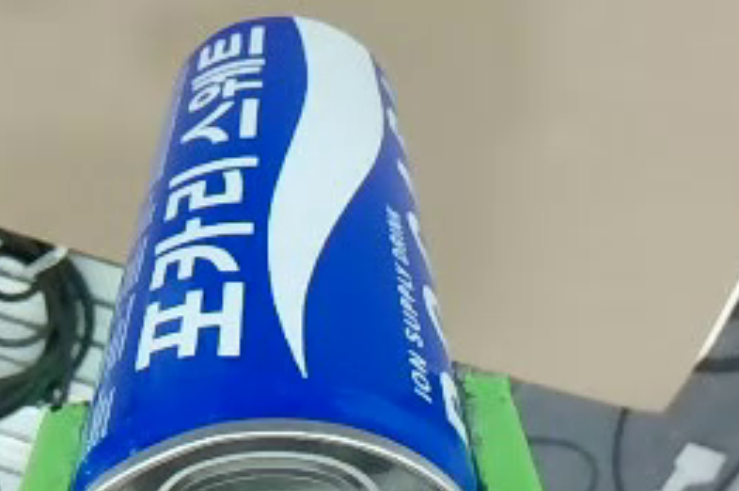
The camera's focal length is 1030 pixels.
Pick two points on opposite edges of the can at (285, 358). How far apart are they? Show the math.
Real span ≈ 4.6 cm
Opposite edges: (105, 358), (447, 358)
Apparent span = 447 - 105 = 342 px
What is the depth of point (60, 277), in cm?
60.1
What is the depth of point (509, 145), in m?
0.447
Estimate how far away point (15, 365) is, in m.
0.637
